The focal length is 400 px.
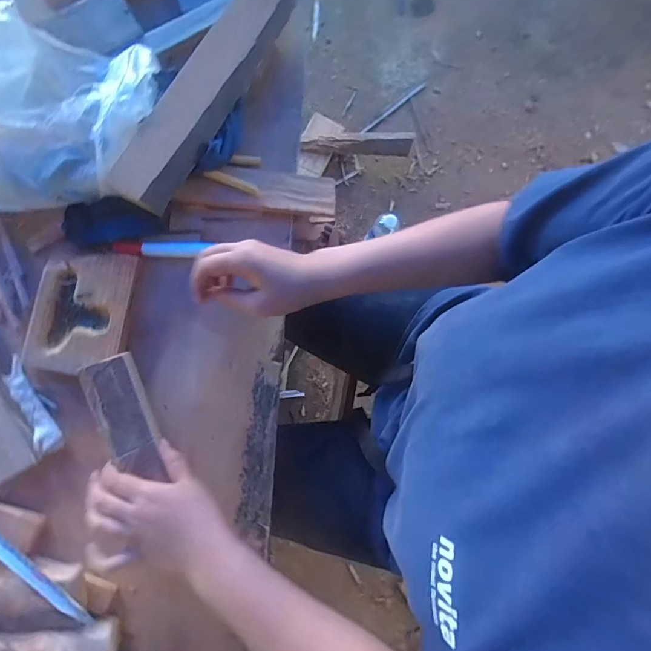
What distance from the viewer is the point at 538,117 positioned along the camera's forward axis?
1.36 meters

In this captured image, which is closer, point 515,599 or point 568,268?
point 515,599

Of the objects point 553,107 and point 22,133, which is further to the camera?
point 553,107

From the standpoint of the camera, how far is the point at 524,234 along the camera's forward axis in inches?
14.44

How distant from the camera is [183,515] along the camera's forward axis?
0.39 m

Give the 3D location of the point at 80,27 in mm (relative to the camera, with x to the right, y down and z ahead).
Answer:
(-319, -387, 461)

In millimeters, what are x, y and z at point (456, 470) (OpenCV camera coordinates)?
(77, 86, 254)

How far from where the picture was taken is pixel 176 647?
1.459ft

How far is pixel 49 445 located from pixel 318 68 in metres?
1.29

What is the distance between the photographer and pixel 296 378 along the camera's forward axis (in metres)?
1.15

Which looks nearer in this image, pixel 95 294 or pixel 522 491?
pixel 522 491

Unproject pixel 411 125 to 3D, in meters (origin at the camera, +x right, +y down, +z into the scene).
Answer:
(0.261, -0.628, 1.216)

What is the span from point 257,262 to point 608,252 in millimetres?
257

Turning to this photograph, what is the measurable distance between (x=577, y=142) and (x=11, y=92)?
61.60 inches

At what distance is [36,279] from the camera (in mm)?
442

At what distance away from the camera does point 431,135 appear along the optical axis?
1248mm

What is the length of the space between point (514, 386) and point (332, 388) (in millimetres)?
938

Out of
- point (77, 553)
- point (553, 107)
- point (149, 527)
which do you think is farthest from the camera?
point (553, 107)

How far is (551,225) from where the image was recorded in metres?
0.34

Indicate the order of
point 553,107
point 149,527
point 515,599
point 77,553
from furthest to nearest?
point 553,107 > point 77,553 > point 149,527 > point 515,599

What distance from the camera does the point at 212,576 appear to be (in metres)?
0.38

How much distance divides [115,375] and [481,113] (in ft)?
4.53

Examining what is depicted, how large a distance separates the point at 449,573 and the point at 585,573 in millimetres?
74
